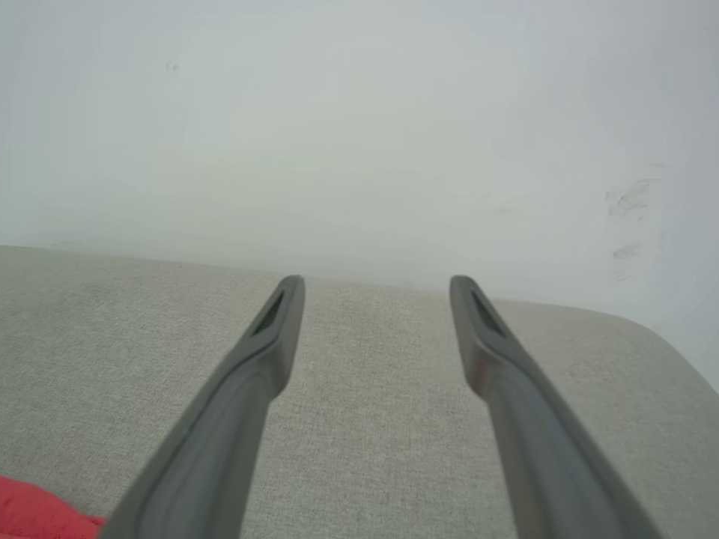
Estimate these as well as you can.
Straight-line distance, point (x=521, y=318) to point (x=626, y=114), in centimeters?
Around 33.9 centimeters, point to point.

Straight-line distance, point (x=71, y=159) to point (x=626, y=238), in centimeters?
Around 97.8 centimeters, point to point.

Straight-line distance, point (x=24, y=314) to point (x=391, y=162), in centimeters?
Around 49.9 centimeters, point to point.

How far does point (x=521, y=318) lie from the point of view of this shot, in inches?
Depth: 17.4 inches.

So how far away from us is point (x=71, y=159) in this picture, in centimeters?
Its depth is about 66.7 centimeters.

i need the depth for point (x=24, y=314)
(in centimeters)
Somewhere near 38.8 centimeters.

